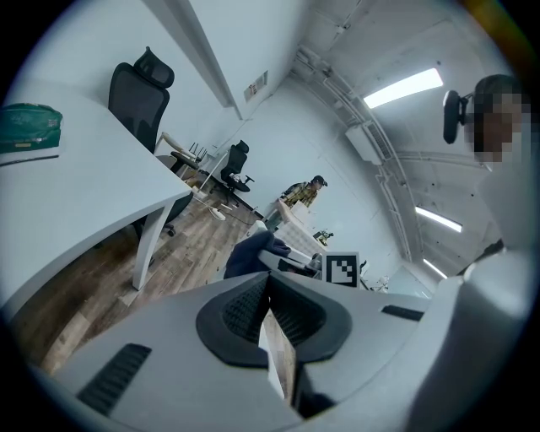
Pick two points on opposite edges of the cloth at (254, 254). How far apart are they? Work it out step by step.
True span ≈ 13.5 cm
Edges: (224, 272), (281, 240)
Span in the image = √((281 − 224)² + (272 − 240)²) = 65 px
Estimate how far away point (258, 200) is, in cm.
288.4
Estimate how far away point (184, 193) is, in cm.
34.1
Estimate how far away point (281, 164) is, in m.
2.672
